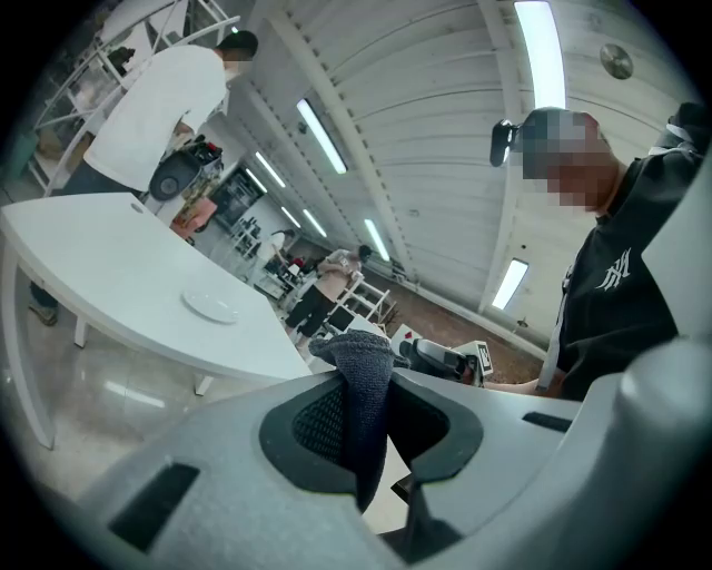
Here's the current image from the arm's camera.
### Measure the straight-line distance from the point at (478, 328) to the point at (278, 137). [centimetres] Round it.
They're about 659 centimetres apart.

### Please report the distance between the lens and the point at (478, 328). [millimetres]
Maybe 3576 millimetres.

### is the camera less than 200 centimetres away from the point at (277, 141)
No.

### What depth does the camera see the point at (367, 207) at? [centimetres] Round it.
Roughly 370 centimetres from the viewpoint.

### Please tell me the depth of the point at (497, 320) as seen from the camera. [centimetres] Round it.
I'd estimate 326 centimetres.

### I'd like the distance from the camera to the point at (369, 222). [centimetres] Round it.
Approximately 337 centimetres.

